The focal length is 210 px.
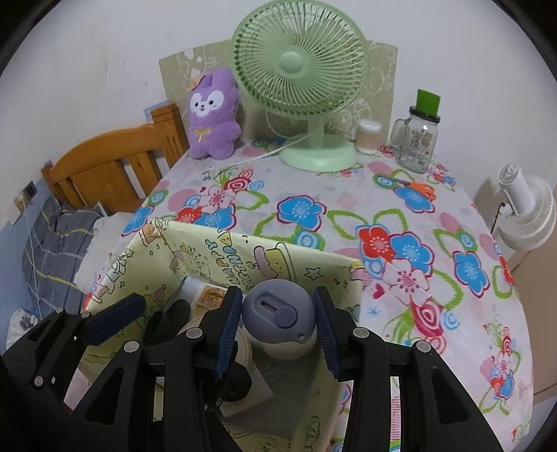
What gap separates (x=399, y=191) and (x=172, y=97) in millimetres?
602

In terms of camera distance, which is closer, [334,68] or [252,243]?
[252,243]

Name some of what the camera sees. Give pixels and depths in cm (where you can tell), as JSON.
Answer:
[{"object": "round grey-purple gadget", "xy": [275, 309], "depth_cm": 11.2}, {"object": "white bottle", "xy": [195, 287]}, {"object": "yellow cartoon-print box", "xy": [244, 257], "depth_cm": 17.1}]

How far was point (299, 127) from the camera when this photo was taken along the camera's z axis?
1.637 feet

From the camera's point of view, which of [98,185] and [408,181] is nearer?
[408,181]

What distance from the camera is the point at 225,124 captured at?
1.380 feet

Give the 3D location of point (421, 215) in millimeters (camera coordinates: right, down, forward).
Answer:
(243, -38, 300)

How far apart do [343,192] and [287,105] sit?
174 millimetres

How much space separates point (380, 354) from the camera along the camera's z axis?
0.213 ft

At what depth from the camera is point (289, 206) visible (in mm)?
334

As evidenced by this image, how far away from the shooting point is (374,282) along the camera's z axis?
0.232 m

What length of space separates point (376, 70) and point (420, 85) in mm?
126

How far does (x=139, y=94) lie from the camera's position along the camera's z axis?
0.422 meters

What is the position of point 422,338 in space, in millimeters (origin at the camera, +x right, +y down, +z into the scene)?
(160, 110, 176)

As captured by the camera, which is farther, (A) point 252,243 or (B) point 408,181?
(B) point 408,181

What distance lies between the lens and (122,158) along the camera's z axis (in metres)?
0.550

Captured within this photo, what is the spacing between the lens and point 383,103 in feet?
1.348

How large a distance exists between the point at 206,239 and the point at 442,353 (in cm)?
27.4
